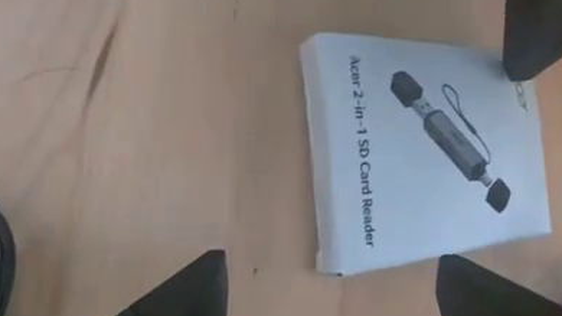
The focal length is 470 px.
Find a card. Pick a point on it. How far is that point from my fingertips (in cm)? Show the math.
Where the fingertips would meet: pixel (335, 284), depth: about 10.9 cm
Card: pixel (424, 147), depth: about 17.6 cm
Ahead = object depth - fingertip depth = 17.6 - 10.9 = 6.7 cm
Right of the fingertips: about 4.0 cm
Down from the fingertips: about -3.9 cm
Distance = sqrt(ahead^2 + right^2 + down^2) = sqrt(6.7^2 + 4.0^2 + (-3.9)^2) = 8.7 cm
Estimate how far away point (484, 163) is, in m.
0.191
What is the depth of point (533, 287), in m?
0.231
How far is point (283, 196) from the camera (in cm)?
16.7
